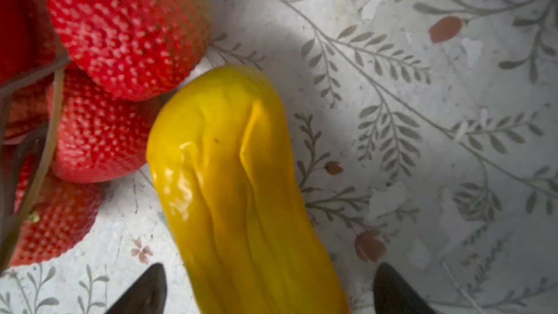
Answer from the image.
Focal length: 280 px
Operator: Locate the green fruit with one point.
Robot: I can't answer that: there isn't a green fruit in the photo.
